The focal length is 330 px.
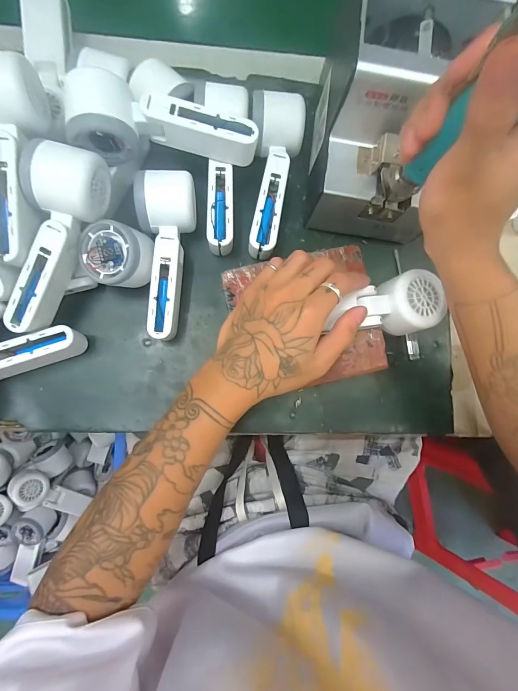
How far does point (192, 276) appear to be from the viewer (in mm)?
362

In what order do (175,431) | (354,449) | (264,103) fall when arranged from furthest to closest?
1. (354,449)
2. (264,103)
3. (175,431)

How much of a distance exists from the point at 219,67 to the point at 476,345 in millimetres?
404

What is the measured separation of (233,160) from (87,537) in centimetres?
35.9

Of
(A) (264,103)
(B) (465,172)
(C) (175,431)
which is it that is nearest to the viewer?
(B) (465,172)

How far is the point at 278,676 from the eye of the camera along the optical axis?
234 millimetres

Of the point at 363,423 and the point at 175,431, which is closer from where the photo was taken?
the point at 175,431

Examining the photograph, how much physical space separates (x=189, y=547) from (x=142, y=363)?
10.41 inches

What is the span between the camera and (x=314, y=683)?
22.7cm

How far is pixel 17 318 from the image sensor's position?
0.293m

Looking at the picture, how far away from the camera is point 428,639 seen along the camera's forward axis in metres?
0.240

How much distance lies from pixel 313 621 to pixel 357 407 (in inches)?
7.69

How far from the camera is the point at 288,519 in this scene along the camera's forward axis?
42.7 cm

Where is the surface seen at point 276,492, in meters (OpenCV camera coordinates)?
(0.024, 0.204, 0.464)

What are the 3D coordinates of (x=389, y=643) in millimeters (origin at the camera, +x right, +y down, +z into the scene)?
(94, 214, 241)

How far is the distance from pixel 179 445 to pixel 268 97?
33.9cm

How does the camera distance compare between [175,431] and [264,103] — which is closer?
[175,431]

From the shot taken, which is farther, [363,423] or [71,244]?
[363,423]

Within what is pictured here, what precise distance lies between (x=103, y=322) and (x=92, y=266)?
2.55 inches

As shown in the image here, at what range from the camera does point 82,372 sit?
348mm

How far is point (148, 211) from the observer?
31.8 cm

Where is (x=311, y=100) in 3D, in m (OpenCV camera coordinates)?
(0.062, -0.292, 0.400)

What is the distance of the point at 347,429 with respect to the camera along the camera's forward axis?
0.364m
